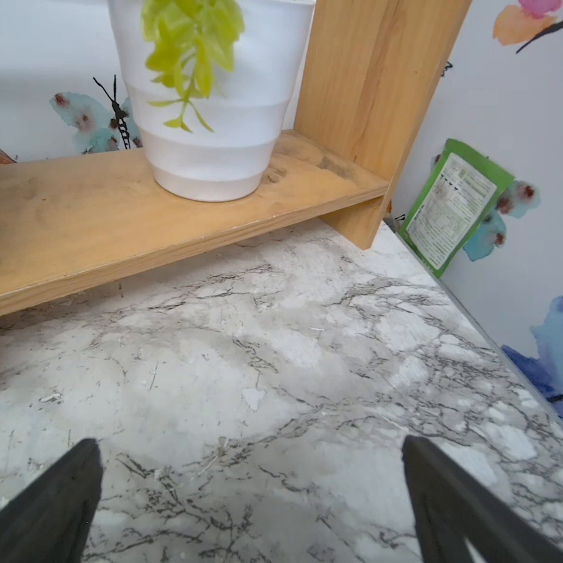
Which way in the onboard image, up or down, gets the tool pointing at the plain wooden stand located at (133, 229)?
Up
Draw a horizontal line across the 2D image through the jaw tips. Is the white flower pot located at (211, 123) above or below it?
Above
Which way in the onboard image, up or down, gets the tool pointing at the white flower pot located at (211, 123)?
Up
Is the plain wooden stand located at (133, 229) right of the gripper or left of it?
Left
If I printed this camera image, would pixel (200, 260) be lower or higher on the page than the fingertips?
Higher
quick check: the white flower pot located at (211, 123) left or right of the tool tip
Left
